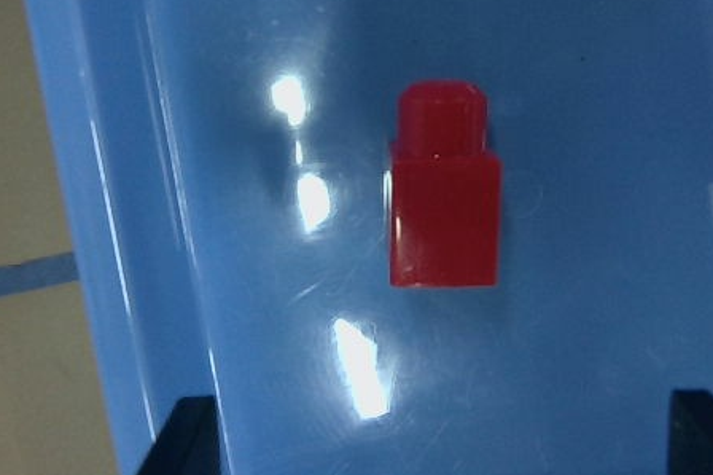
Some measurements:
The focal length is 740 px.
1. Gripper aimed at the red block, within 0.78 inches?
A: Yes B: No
B
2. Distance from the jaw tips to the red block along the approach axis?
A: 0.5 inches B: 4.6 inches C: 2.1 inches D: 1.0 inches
C
